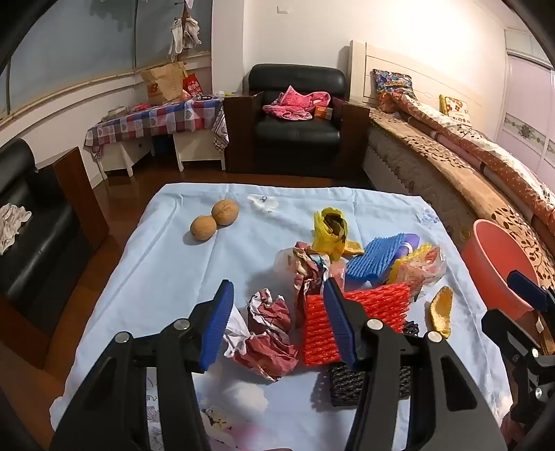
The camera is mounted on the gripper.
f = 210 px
Q: Which is nearest the camera out of point (x=195, y=192) and point (x=402, y=175)?
A: Point (x=195, y=192), it seems.
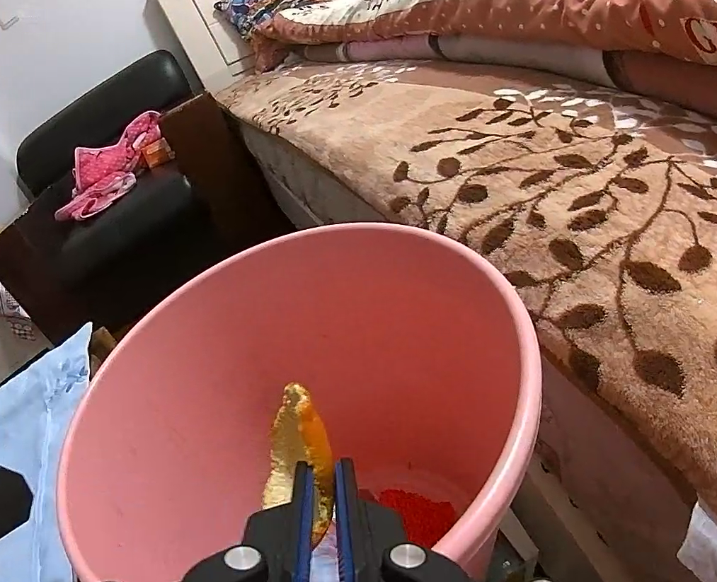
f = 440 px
Q: Which is nearest the camera out of point (x=580, y=256) and point (x=105, y=225)?
A: Point (x=580, y=256), it seems.
